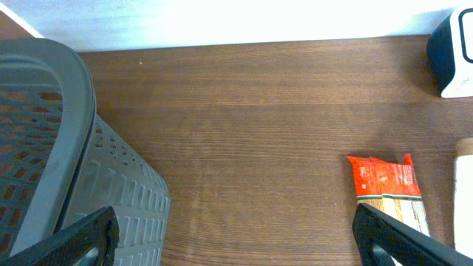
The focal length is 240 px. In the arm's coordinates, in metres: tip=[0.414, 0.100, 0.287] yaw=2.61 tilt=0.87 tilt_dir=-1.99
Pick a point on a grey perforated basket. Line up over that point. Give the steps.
Grey perforated basket: pixel (72, 170)
Going straight down, the gripper lands at: (261, 232)
Error right in the image: about -0.100 m
Error up in the image: about 0.028 m
Image right, in the arm's axes = (cos(yaw), sin(yaw)) = (cos(2.61), sin(2.61)) = (-0.862, 0.507)
Image up, in the arm's axes = (-sin(yaw), cos(yaw)) = (-0.507, -0.862)
Move = error right * image right + error up * image up = -0.100 * (-0.862, 0.507) + 0.028 * (-0.507, -0.862) = (0.072, -0.075) m
Target = tip + move = (0.414, 0.100) + (0.072, -0.075) = (0.486, 0.025) m
Distance to move = sqrt(0.072^2 + (-0.075)^2) = 0.104 m
Lined up already (within 0.02 m)? 0.104 >= 0.02, so no
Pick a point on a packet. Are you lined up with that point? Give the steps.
Packet: pixel (386, 187)
Going straight down, the gripper lands at: (261, 232)
Error right in the image: about 0.184 m
Error up in the image: about 0.063 m
Image right, in the arm's axes = (cos(yaw), sin(yaw)) = (cos(2.61), sin(2.61)) = (-0.862, 0.507)
Image up, in the arm's axes = (-sin(yaw), cos(yaw)) = (-0.507, -0.862)
Move = error right * image right + error up * image up = 0.184 * (-0.862, 0.507) + 0.063 * (-0.507, -0.862) = (-0.191, 0.039) m
Target = tip + move = (0.414, 0.100) + (-0.191, 0.039) = (0.223, 0.139) m
Distance to move = sqrt((-0.191)^2 + 0.039^2) = 0.195 m
Lined up (within 0.02 m)? 0.195 >= 0.02, so no
